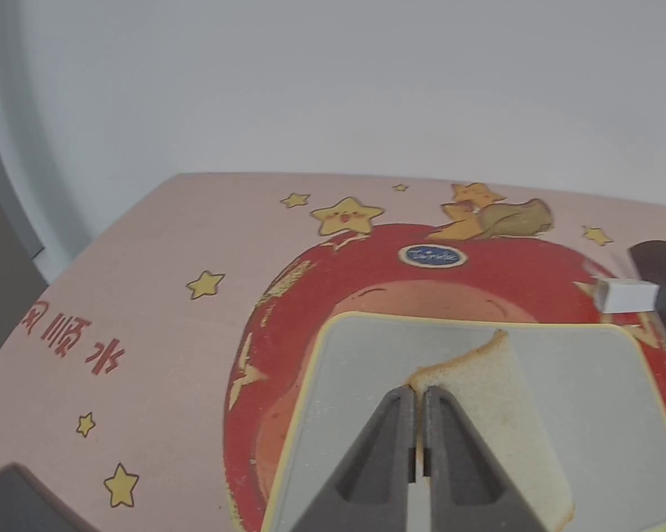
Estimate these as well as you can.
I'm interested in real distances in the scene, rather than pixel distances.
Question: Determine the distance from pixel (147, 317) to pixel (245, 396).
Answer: 13.7 cm

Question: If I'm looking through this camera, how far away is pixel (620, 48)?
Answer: 19.4 cm

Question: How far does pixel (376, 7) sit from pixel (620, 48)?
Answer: 32.1 cm

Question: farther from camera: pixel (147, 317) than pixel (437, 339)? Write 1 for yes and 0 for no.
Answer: 1

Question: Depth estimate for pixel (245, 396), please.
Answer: 20.1 cm

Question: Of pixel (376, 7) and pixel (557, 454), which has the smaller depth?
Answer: pixel (557, 454)

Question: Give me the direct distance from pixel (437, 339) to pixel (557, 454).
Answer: 11.4 cm

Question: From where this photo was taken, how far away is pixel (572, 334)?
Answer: 18.3 cm

